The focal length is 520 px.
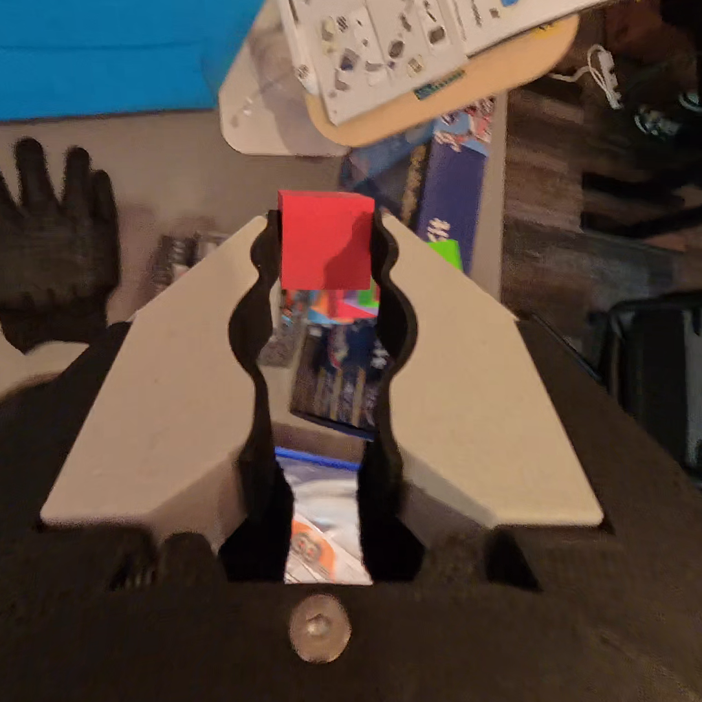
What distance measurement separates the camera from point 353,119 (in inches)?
17.54

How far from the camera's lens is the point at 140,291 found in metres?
0.549

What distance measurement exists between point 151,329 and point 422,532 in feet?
0.179

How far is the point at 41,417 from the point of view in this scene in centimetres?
7.5

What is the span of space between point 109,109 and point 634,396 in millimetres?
1551

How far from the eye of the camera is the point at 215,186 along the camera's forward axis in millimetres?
578

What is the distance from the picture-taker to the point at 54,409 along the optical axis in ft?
0.250

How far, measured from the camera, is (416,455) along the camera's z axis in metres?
0.074

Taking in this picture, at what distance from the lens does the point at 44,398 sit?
0.255ft

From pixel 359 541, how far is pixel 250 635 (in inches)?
20.15

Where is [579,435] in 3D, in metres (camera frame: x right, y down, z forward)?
(0.032, 0.011, 0.078)

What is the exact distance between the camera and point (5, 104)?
428 millimetres

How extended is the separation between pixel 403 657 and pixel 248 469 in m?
0.030

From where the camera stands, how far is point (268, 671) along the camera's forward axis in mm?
51

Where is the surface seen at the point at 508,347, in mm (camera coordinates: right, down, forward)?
(26, -2, 91)

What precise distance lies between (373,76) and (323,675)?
461 millimetres

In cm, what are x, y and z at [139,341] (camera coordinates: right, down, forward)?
(-3.6, -0.2, 8.7)

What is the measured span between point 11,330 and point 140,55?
11.30 inches
